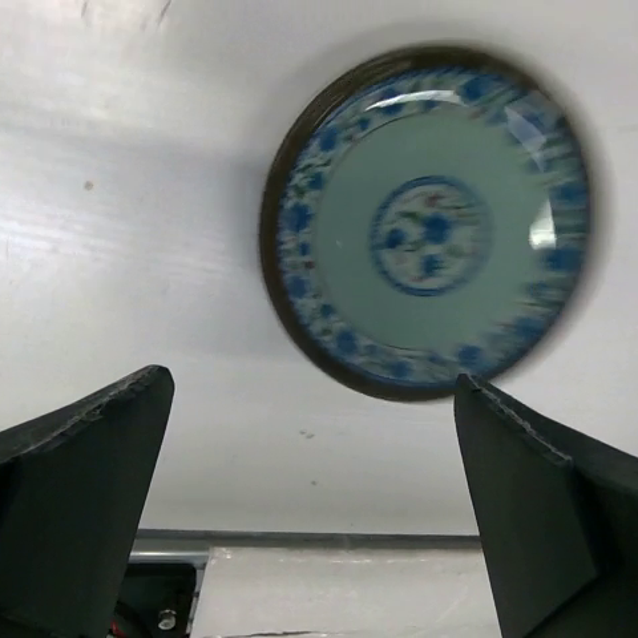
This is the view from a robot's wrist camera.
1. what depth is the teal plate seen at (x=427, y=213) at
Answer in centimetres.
about 23.6 centimetres
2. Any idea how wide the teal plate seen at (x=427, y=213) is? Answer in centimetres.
about 15.7 centimetres
